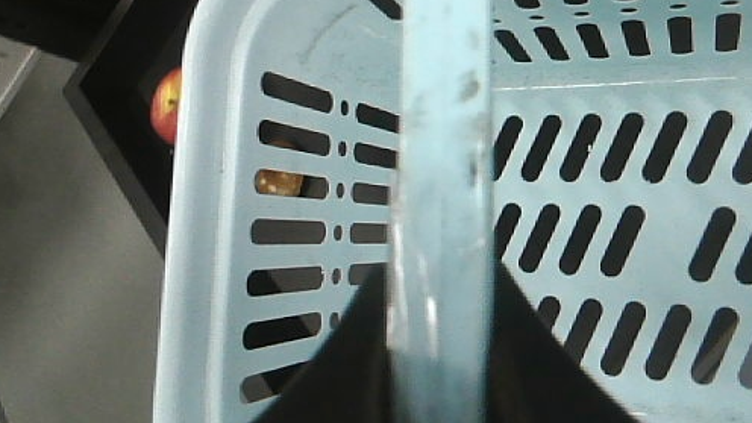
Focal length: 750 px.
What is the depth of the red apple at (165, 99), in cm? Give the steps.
True size ≈ 6.8 cm
Edge pixels: (161, 137), (169, 74)
Apparent size = √((169 − 161)² + (137 − 74)²) = 64 px
Distance = focal length × true size / apparent size = 750 × 6.8 / 64 = 79.7 cm
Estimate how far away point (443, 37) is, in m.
0.103
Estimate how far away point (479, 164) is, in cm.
9.9
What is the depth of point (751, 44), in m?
0.294
